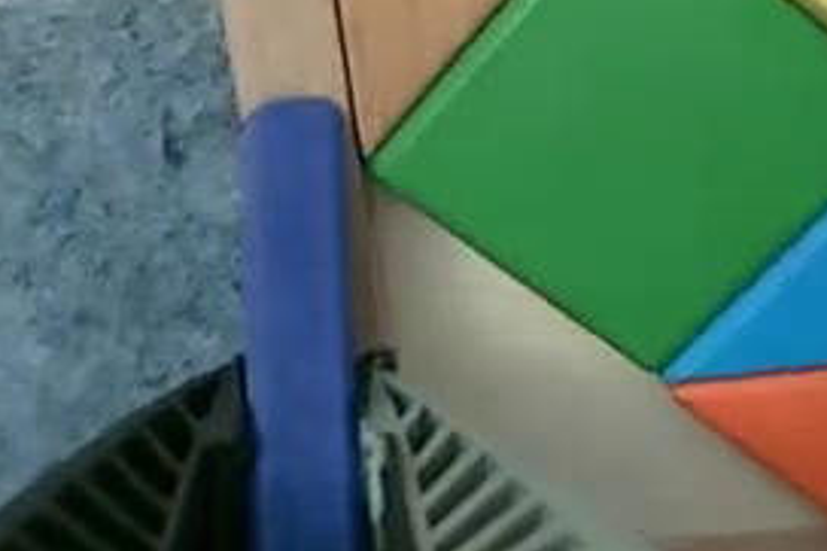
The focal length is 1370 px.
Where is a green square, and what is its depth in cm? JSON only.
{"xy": [640, 129], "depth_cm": 12.2}
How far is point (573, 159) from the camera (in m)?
0.123
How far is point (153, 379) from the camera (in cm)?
14.5
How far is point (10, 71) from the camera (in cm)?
13.1
